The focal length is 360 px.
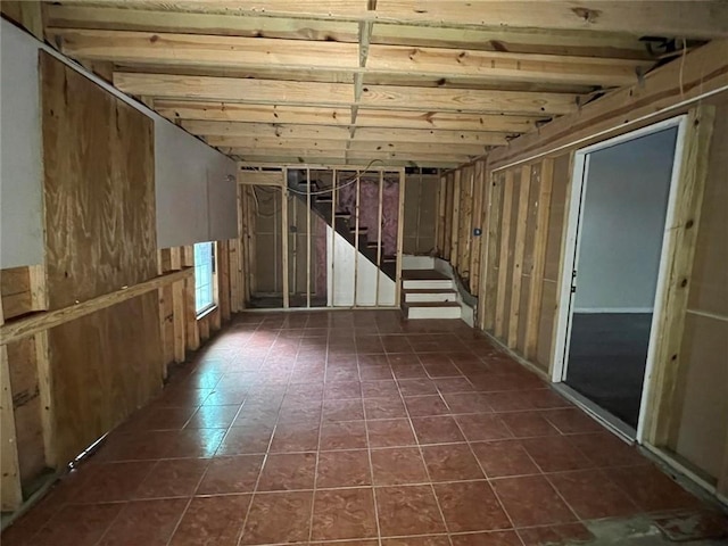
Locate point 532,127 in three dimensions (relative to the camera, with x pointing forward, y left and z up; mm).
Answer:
(3516, -1654, 1420)

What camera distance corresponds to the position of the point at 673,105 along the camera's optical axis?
2092mm

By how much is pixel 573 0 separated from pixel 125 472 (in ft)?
10.9

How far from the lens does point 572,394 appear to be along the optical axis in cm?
301

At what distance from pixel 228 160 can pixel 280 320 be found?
7.86 feet

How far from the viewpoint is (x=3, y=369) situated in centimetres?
162

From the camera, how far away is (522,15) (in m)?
1.66

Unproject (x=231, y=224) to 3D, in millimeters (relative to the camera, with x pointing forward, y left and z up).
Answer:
(5152, 1902, 694)

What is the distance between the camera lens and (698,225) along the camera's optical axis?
201 centimetres

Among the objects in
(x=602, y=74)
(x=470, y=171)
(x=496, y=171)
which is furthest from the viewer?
(x=470, y=171)

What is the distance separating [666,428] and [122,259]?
3.69 metres

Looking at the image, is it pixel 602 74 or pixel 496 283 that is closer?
pixel 602 74

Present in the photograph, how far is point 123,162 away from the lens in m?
2.46

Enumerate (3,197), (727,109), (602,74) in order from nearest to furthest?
(3,197), (727,109), (602,74)

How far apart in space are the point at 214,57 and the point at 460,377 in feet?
10.2

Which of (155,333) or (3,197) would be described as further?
(155,333)

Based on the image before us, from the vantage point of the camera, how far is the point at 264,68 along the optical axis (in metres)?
2.34

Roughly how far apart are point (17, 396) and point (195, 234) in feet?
7.32

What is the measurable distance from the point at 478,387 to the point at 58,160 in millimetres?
3318

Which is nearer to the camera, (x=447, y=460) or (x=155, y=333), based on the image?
(x=447, y=460)

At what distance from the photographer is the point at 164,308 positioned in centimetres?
320

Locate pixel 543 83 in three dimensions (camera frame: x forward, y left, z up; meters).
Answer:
(2.59, -1.29, 1.36)

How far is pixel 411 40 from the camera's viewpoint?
2.10m
